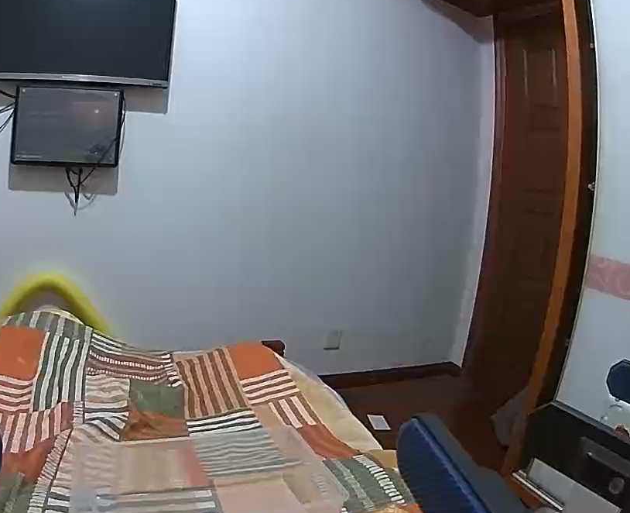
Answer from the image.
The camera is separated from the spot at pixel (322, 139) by 204 cm.
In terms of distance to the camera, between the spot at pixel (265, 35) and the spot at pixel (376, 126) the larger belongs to the spot at pixel (376, 126).
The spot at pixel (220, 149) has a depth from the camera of 183 cm.
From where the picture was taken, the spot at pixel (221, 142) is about 182 cm away.
